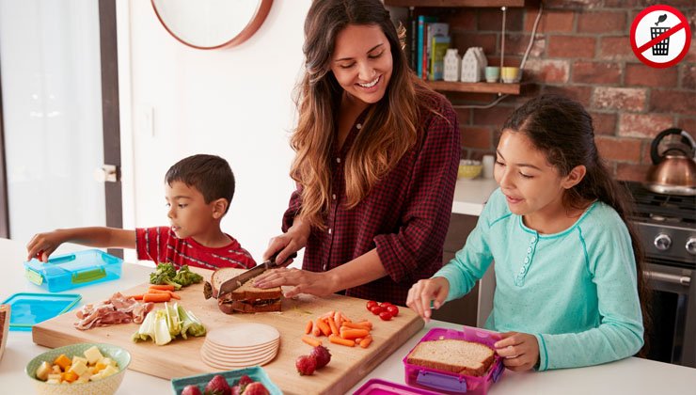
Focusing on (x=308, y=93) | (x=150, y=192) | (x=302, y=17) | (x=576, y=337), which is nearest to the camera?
(x=576, y=337)

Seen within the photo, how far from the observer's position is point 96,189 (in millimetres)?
3621

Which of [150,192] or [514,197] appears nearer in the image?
[514,197]

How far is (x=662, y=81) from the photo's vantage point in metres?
2.97

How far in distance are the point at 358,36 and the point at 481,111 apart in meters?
1.70

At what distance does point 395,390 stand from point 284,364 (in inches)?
8.5

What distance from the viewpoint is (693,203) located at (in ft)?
8.92

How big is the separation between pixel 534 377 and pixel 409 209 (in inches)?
24.3

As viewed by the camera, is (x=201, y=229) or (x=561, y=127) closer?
(x=561, y=127)

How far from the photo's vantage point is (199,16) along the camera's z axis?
121 inches

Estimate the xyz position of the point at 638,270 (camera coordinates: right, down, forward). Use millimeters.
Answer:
(677, 170, 1659)

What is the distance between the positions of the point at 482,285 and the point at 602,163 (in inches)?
51.2

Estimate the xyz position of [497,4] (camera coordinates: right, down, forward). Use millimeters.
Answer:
(618, -801, 2947)

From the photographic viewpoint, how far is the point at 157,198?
11.1 feet

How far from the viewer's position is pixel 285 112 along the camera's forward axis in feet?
9.84

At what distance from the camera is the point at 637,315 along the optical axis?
4.80ft

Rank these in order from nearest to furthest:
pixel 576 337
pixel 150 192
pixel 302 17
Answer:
pixel 576 337 → pixel 302 17 → pixel 150 192

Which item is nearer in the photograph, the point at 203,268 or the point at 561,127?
the point at 561,127

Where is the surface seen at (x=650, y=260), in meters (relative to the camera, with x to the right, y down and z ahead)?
(1.09, 0.23, 2.56)

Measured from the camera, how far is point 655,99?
3004 mm

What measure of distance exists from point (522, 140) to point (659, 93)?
1.76 metres

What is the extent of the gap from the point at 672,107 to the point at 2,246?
262 centimetres

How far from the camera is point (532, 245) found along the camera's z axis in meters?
1.64
